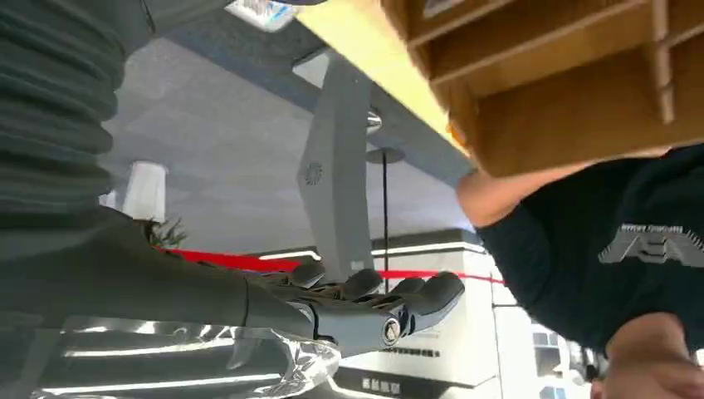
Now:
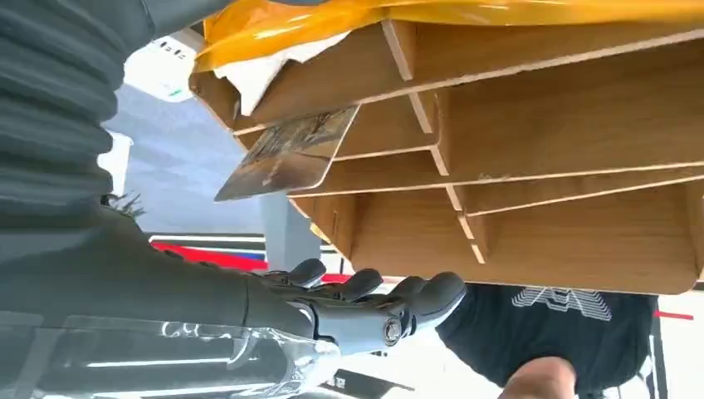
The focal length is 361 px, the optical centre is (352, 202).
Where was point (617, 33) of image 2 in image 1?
out of view
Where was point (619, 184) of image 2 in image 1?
out of view
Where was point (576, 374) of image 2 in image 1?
[687, 331]
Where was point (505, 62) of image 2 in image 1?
out of view
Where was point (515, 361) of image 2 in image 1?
[611, 323]
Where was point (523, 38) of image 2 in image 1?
out of view
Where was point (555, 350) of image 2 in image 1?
[657, 305]
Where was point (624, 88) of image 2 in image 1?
out of view
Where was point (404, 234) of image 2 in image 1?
[547, 125]
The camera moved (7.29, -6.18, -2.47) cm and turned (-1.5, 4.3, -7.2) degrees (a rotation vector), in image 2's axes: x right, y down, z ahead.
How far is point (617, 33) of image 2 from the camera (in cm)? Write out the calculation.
In image 1: out of view, so can't triangulate
Depth by eye ≈ 9.8 cm
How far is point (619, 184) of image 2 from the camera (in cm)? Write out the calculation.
In image 1: out of view, so can't triangulate
Depth by eye ≈ 13.5 cm
